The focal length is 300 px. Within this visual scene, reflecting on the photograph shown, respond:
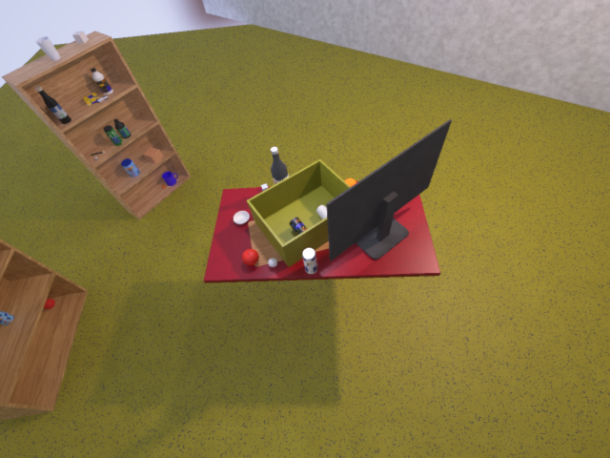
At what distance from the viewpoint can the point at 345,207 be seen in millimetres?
989

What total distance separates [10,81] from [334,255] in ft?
6.67

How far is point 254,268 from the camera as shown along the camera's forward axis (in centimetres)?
133.5

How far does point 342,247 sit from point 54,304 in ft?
7.53

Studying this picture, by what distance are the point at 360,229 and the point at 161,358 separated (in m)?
1.63

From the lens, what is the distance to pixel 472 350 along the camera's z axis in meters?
1.83

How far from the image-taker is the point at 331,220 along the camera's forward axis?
98.6 cm

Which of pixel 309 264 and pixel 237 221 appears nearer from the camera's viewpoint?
pixel 309 264

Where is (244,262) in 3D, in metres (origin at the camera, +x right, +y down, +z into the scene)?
(-0.262, 0.146, 1.316)

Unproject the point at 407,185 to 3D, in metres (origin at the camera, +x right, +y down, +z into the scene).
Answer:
(0.403, -0.170, 1.196)

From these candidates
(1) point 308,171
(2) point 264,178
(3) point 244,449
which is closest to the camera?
(1) point 308,171

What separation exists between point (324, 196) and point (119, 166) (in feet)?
6.33

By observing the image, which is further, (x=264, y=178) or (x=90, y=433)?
(x=264, y=178)

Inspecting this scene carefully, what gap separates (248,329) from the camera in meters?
2.03

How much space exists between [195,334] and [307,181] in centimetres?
132.3

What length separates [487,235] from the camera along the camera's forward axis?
7.397ft

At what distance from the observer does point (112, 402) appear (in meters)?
1.86

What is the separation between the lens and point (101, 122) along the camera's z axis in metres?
2.25

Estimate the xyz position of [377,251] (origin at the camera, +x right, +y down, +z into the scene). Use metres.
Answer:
(0.314, 0.096, 1.310)

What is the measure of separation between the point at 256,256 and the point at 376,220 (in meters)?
0.52

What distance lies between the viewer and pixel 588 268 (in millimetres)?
2040

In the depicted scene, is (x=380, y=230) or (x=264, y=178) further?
(x=264, y=178)

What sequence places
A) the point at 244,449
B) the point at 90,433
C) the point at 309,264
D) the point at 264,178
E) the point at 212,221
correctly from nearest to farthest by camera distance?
the point at 309,264, the point at 244,449, the point at 90,433, the point at 212,221, the point at 264,178
